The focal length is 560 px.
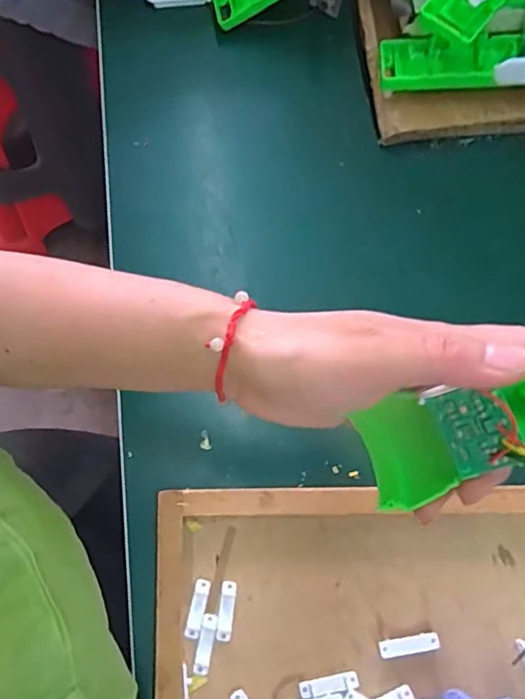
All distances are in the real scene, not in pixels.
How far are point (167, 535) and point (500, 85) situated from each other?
412 mm

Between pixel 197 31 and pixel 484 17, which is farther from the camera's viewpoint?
pixel 197 31

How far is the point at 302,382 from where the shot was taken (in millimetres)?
225

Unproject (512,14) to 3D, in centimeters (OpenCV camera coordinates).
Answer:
(18.2, -24.8, 48.4)

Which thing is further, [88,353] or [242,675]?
[242,675]

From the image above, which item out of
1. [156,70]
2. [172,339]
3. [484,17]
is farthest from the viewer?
[156,70]

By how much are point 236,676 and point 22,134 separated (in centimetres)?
90.5

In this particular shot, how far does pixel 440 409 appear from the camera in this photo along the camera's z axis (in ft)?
0.778

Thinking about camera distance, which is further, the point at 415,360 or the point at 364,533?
the point at 364,533

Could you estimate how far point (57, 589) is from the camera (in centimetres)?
25.5

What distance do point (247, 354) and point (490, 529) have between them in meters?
0.249

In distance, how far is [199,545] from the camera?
370 mm

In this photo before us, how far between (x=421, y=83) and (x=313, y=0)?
135mm

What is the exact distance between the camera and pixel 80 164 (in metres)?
0.995

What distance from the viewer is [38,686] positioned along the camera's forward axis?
0.222 meters

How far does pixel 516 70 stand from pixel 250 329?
0.345 m

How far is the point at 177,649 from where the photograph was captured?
1.108 ft

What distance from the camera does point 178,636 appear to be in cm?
34.2

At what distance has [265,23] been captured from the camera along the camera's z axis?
0.514 meters

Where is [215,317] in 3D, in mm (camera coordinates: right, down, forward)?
(-22, -13, 247)

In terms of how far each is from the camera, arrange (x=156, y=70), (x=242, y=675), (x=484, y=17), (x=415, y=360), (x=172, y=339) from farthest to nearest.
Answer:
1. (x=156, y=70)
2. (x=484, y=17)
3. (x=242, y=675)
4. (x=172, y=339)
5. (x=415, y=360)

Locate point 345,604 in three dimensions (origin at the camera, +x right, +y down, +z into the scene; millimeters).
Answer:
(53, 170, 369)

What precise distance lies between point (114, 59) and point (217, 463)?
36.1 centimetres
